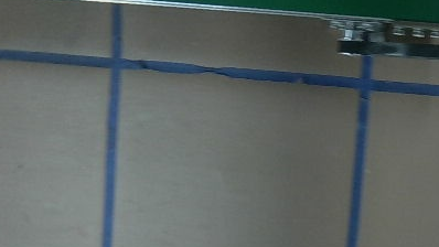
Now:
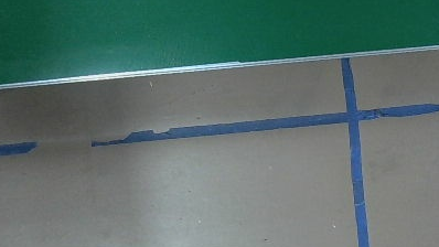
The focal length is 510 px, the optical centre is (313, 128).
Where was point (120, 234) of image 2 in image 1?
out of view
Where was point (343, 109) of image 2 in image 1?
[108, 55]
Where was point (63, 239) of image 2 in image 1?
out of view
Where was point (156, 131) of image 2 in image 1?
out of view
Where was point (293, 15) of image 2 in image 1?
out of view
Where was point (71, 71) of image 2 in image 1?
out of view
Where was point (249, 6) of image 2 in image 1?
out of view
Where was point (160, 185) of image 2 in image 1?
out of view
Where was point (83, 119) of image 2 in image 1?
out of view
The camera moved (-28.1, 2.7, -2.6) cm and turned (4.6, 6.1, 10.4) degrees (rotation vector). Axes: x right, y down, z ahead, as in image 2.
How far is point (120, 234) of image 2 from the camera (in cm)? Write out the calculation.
In image 1: out of view, so can't triangulate
Depth ~ 48.9 cm
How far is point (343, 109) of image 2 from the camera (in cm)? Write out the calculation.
In image 1: (108, 55)
Lens distortion: small
With the camera's turn undone = (108, 55) rotated by (-4.6, -6.1, -10.4) degrees = (37, 138)
Parallax in x = 37 - 343 = -306 px
Pixels from centre = 37 - 313 = -276 px
Depth = (focal length * move right - pixels from centre * move ahead) / parallax = (510 * (-28.1) - (-276) * (-2.6)) / (-306) = (-14331 - 717.6) / (-306) = -15048.6 / (-306) = 49.2 cm
